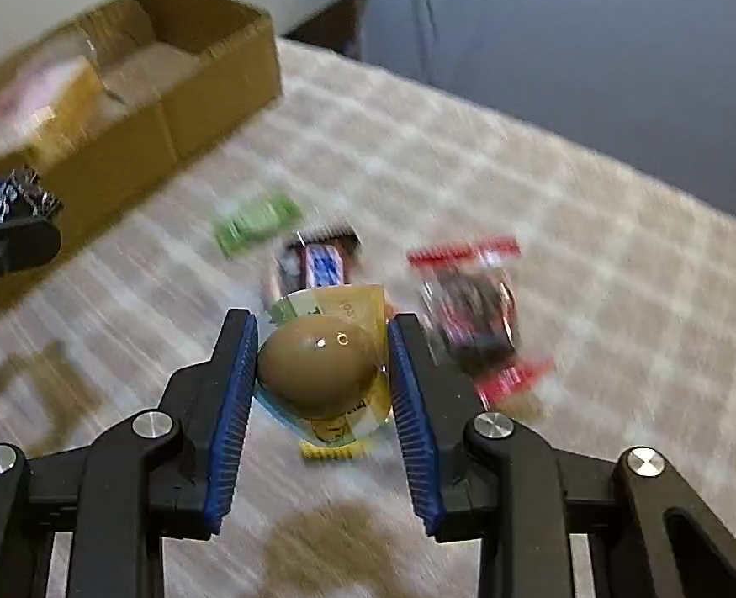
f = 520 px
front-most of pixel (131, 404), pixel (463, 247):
pixel (131, 404)
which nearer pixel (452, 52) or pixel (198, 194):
pixel (198, 194)
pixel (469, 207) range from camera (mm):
283
